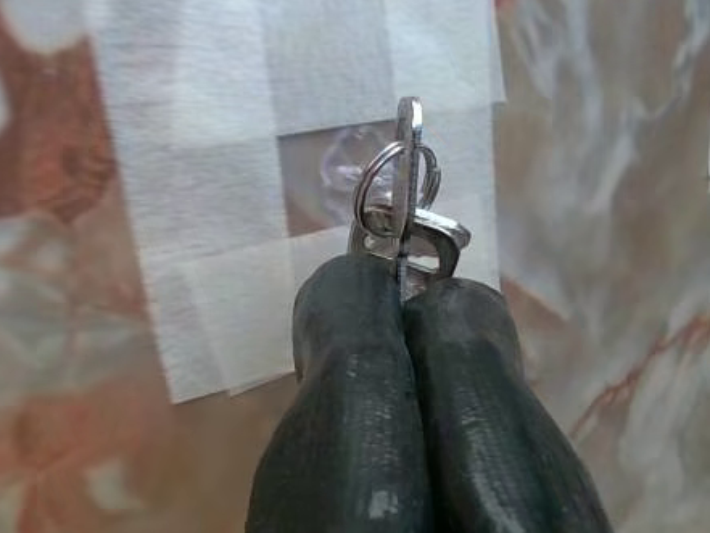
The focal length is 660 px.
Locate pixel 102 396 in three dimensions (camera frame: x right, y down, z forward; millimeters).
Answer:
(-53, 28, 137)

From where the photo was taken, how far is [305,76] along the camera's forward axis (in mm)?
146

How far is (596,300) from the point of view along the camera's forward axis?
0.228 meters

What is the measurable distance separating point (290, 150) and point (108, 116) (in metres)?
0.040

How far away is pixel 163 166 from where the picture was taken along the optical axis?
133 mm

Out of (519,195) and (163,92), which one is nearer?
(163,92)

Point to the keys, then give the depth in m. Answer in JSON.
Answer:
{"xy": [400, 197], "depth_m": 0.112}

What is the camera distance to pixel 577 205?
0.210 metres

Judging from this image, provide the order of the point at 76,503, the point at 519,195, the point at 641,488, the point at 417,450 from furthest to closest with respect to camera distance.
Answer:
the point at 641,488 > the point at 519,195 > the point at 76,503 > the point at 417,450

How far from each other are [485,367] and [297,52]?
9.7 cm

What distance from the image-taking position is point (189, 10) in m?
0.129

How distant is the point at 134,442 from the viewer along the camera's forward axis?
0.143 metres

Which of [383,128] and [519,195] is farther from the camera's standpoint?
[519,195]

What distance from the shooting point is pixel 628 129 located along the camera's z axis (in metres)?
0.217

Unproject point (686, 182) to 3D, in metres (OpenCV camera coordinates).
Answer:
(0.124, -0.031, 0.244)

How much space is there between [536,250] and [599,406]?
0.080m

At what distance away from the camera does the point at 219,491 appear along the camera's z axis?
0.158 m

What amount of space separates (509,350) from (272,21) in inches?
3.69
